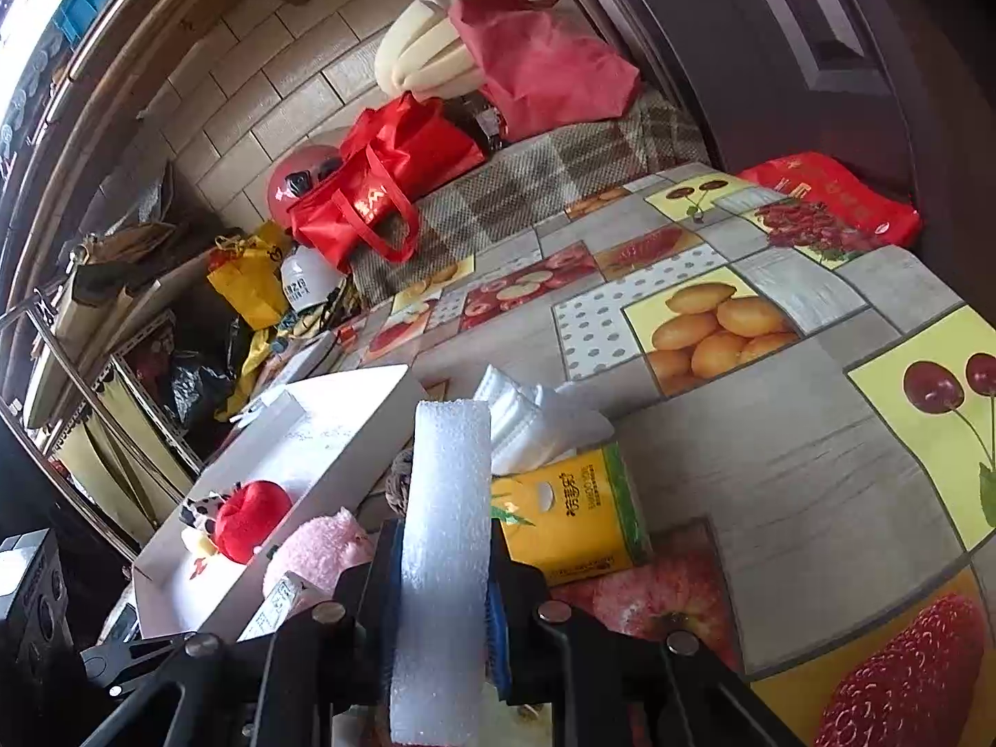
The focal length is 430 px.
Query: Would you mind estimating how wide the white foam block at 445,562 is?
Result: 1.8 centimeters.
